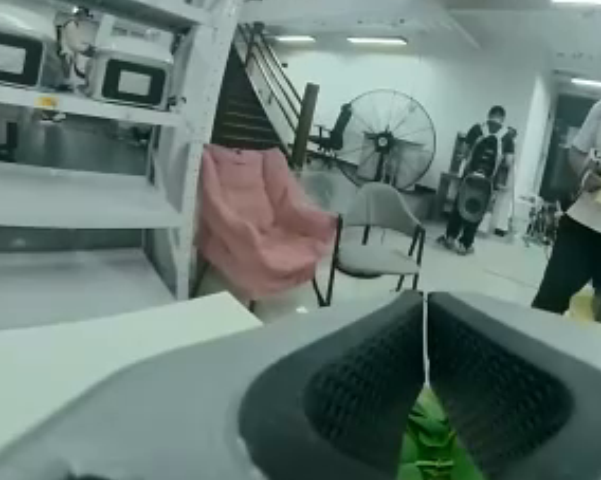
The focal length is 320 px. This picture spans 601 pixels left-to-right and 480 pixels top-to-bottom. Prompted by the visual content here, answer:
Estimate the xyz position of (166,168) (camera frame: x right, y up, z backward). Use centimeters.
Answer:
(-72.4, 34.4, -174.9)

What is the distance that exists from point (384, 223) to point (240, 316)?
1.524 metres

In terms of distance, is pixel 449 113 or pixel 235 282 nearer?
pixel 235 282

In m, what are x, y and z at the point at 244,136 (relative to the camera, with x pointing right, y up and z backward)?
(-0.843, 1.416, -4.573)

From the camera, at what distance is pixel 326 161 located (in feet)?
17.556

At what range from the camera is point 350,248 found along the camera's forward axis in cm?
191.2

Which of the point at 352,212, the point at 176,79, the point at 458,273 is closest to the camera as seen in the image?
the point at 176,79

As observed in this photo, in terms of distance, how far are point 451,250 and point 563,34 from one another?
3.184 metres

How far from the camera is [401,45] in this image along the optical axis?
13.716ft

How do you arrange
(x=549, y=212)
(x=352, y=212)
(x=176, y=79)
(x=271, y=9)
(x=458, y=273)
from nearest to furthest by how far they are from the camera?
(x=176, y=79) < (x=352, y=212) < (x=458, y=273) < (x=549, y=212) < (x=271, y=9)

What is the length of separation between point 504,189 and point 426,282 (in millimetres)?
2060

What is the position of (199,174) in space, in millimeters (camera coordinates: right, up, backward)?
(-542, 325, -1766)

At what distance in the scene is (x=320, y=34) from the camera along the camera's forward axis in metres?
5.191

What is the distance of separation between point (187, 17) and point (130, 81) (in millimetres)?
327

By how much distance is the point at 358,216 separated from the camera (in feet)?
6.482

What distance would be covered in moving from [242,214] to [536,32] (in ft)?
13.762

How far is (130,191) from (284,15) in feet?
15.407

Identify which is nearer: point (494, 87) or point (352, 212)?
point (352, 212)

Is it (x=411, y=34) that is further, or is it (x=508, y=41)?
(x=411, y=34)

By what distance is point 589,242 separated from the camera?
3.252ft

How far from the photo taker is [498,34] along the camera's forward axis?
312.9cm

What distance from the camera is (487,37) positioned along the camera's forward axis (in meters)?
3.241

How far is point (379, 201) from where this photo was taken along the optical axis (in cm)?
203.4
